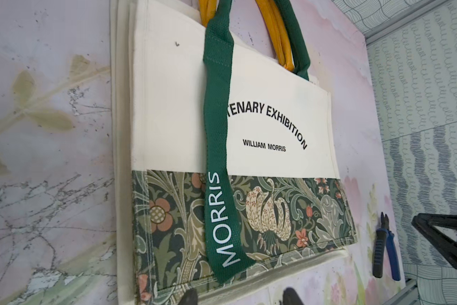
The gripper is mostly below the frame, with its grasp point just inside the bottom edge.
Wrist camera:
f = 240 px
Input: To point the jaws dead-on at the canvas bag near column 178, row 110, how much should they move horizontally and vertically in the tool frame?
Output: Left 2.3 inches and up 1.2 inches.
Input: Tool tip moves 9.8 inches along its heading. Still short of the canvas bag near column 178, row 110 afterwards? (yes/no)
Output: No.
